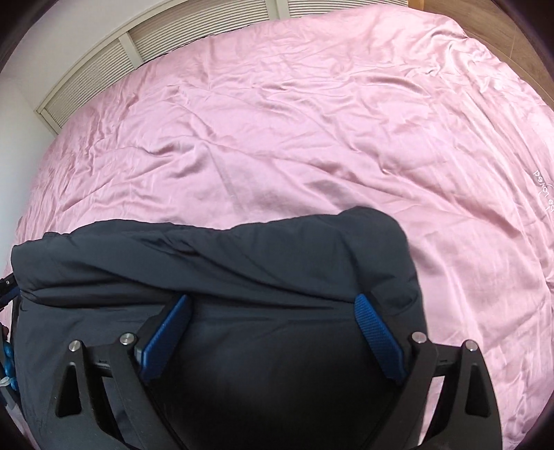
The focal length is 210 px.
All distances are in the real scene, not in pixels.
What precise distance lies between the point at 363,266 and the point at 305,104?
247 mm

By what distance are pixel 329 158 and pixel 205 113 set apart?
0.716ft

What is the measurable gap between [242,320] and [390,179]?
0.613ft

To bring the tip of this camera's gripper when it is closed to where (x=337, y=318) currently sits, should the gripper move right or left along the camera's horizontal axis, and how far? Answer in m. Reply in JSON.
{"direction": "right", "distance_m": 0.034}

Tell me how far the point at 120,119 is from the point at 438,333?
673 millimetres

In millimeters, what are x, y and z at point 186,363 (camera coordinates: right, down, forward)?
(-47, 69, 90)

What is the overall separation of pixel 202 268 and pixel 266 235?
1.64 inches

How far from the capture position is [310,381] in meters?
0.087

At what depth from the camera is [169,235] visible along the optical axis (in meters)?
0.117

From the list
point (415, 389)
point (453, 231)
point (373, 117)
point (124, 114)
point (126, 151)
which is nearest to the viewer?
point (415, 389)

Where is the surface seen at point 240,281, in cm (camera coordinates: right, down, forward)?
(-1.9, 2.7, 11.5)

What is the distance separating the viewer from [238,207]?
8.02 inches

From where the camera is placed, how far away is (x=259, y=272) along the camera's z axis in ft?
0.375

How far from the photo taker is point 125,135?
319 millimetres

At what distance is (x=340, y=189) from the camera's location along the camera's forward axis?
0.188 meters

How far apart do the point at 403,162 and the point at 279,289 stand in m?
0.195

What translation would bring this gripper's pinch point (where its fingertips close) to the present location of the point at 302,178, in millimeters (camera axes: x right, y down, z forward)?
(26, -90, 73)

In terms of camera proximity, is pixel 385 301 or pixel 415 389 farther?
pixel 385 301

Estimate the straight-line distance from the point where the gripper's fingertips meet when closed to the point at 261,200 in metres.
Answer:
0.099

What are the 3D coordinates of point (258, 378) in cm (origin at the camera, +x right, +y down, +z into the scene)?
(-0.8, 7.4, 9.0)

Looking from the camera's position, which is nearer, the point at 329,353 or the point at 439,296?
the point at 329,353

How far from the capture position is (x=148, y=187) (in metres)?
0.241

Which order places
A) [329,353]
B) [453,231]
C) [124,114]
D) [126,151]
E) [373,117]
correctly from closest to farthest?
[329,353], [453,231], [373,117], [126,151], [124,114]

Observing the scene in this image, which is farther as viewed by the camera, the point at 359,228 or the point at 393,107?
the point at 393,107

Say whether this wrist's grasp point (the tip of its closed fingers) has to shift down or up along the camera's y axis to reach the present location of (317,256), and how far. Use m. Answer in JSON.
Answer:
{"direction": "up", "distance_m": 0.023}

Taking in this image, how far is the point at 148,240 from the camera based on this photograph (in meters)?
0.117

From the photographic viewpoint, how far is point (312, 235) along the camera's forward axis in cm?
12.3
